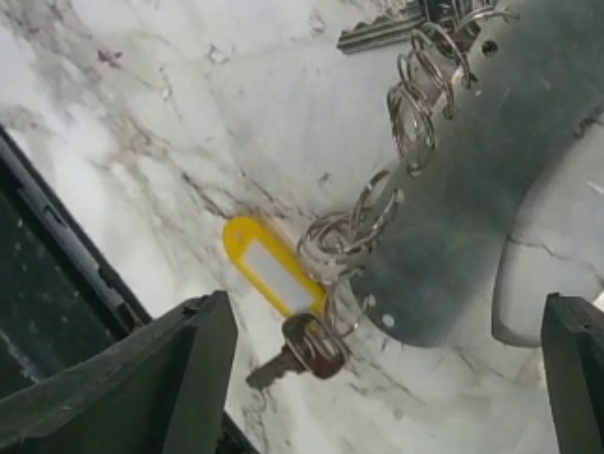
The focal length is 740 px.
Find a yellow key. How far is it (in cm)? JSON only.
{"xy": [254, 248], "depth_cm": 25.8}
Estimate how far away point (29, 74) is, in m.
0.31
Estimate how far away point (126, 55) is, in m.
0.27
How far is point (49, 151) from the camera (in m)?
0.31
